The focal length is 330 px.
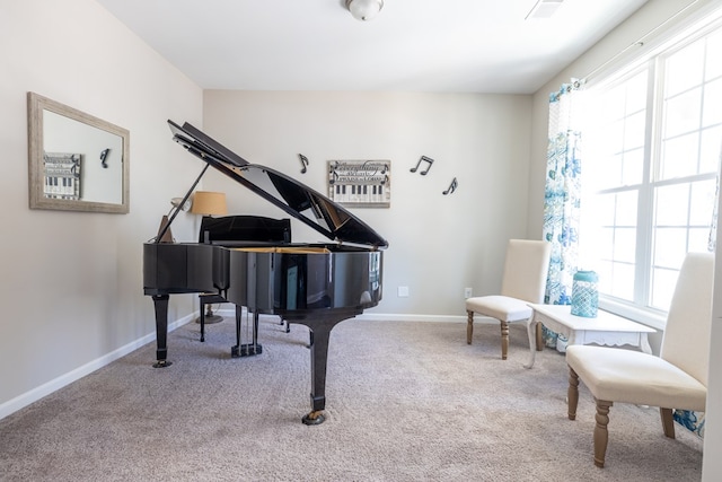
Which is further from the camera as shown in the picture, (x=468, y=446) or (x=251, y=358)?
(x=251, y=358)

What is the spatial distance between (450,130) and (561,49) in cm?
123

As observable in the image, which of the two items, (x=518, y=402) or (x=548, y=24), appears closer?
(x=518, y=402)

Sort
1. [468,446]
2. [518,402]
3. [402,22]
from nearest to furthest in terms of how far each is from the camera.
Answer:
[468,446], [518,402], [402,22]

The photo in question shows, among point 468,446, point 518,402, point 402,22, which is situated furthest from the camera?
point 402,22

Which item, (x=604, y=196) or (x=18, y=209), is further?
(x=604, y=196)

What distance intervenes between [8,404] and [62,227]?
1038 millimetres

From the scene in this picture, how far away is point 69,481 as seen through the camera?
4.51ft

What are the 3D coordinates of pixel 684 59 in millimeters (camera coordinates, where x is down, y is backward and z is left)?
(-1134, -2078, -2018)

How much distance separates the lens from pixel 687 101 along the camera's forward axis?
2047 millimetres

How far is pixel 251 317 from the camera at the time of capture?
382 centimetres

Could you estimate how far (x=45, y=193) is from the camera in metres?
2.01

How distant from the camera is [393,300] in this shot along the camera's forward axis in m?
3.88

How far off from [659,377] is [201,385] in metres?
2.52

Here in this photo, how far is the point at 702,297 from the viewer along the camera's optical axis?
1575 millimetres

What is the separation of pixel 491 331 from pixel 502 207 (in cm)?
139

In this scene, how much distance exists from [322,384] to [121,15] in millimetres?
3006

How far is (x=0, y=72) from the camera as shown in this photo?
1.76m

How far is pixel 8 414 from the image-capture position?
1822mm

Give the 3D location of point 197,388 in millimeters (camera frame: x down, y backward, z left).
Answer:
(964, -2172, 1063)

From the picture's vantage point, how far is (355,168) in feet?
12.4

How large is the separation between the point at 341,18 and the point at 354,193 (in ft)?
5.73

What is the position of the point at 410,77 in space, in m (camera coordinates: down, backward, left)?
(-1.67, -3.39, -0.50)
